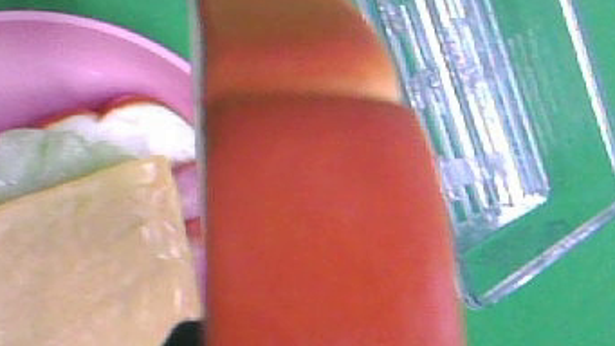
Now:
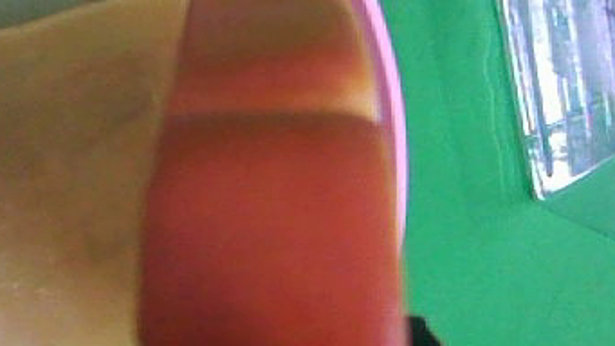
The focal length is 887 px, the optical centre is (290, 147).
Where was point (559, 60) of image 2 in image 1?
hidden
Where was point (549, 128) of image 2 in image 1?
hidden
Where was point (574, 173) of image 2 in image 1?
hidden
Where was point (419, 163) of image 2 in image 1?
hidden
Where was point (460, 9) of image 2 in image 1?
hidden
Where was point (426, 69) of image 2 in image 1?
hidden
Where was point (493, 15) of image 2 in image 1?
hidden
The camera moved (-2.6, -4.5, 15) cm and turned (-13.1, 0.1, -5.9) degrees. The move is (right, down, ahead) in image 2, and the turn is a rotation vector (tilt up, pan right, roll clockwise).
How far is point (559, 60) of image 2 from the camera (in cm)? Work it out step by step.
Match in image 1: hidden, so can't triangulate
Estimated depth ≈ 27.6 cm
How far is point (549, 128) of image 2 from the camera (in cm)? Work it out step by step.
Match in image 1: hidden, so can't triangulate
Estimated depth ≈ 29.2 cm
